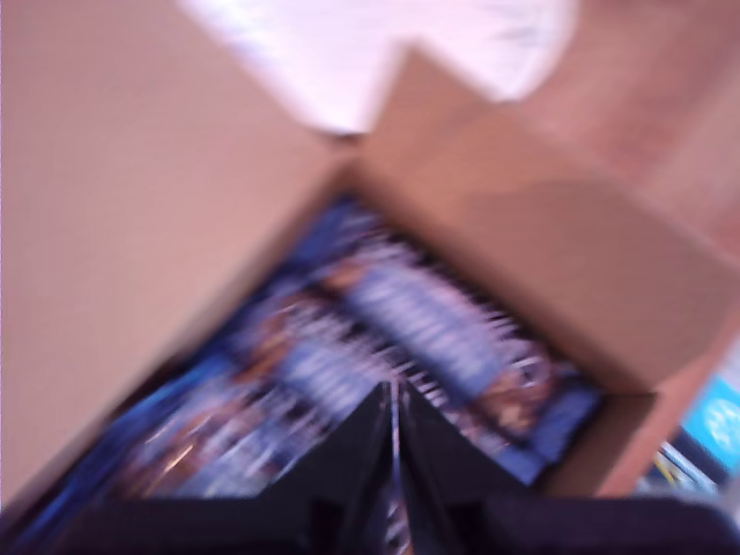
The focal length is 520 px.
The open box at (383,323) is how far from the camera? ~23.5 centimetres
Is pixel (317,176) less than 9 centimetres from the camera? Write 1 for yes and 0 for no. 0
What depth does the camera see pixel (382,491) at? ~11.1 centimetres
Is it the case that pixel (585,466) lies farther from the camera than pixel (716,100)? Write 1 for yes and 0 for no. 0
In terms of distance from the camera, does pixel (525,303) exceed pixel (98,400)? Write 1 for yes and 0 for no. 1
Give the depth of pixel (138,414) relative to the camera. ~21.6 centimetres
